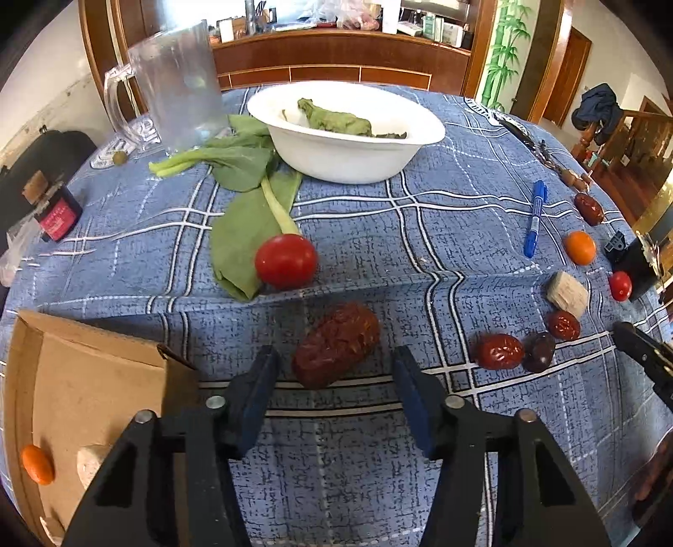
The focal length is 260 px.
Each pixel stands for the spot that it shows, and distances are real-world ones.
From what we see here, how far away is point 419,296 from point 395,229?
0.167 ft

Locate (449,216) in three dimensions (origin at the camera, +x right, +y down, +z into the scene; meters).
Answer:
(0.085, -0.050, 0.176)

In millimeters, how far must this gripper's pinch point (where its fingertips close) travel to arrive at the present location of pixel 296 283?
40

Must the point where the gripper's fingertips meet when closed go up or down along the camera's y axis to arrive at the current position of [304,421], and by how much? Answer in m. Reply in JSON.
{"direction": "down", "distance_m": 0.030}

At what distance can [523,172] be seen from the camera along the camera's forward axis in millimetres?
225

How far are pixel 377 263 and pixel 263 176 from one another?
109 mm

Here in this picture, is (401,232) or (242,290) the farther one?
(401,232)

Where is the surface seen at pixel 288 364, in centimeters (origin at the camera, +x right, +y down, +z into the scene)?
(-2.3, 4.0, 12.2)

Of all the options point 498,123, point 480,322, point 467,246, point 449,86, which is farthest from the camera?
point 449,86

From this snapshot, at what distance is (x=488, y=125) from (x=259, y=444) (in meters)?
0.431

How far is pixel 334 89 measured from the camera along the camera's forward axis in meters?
0.200

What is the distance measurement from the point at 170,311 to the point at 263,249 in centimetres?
6.0

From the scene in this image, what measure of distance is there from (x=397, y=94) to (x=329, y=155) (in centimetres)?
25.8

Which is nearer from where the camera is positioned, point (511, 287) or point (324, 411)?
point (324, 411)

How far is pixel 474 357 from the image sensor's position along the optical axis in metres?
0.125

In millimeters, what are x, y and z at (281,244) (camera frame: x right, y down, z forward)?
(-28, -20, 129)

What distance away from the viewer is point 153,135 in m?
0.260

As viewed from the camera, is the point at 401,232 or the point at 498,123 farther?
the point at 498,123

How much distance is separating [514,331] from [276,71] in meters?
0.805

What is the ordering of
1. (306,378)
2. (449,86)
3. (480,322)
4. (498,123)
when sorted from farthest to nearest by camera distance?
(449,86) > (498,123) > (480,322) > (306,378)

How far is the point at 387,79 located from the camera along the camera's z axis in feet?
1.802

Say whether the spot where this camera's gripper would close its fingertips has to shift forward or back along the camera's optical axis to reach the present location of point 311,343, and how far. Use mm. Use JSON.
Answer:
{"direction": "back", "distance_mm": 19}

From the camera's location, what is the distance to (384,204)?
179 millimetres

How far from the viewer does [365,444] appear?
104 mm

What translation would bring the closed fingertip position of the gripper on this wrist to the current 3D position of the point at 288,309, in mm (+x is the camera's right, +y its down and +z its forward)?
(-25, -21, 7)

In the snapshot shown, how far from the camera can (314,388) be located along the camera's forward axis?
4.26 inches

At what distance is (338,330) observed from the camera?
0.366ft
